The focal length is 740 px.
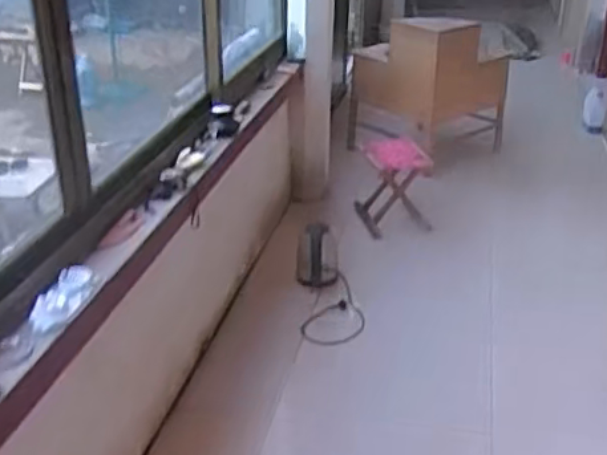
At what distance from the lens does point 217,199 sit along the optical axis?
6.617 feet

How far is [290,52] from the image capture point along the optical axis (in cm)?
284.6

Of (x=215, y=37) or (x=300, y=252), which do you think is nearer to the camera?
(x=215, y=37)

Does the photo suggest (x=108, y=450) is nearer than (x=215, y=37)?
Yes

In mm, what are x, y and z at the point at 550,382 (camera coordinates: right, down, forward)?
(712, 448, 2105)

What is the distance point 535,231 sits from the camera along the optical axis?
278.3cm

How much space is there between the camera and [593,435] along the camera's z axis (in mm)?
1922

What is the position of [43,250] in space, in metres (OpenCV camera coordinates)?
(-0.495, 0.043, 1.424)

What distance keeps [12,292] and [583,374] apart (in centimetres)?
157.7

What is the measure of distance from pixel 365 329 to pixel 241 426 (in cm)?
51.2

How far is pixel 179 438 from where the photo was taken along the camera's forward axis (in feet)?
6.397

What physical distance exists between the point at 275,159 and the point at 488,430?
1277 mm

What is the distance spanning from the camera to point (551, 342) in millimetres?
2239

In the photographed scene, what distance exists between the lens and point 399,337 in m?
2.275

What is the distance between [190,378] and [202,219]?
509mm

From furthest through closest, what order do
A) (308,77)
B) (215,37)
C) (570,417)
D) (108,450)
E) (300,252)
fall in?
(308,77)
(300,252)
(215,37)
(570,417)
(108,450)

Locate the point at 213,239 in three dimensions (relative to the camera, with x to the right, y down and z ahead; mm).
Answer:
(-250, 33, 2059)

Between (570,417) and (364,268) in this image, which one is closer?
(570,417)

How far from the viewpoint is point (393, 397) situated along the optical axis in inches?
84.64

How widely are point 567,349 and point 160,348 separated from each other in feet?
3.986

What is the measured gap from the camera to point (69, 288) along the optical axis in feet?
4.558

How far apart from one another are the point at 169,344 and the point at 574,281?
1.438m

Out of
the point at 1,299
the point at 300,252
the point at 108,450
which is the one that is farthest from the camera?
the point at 300,252
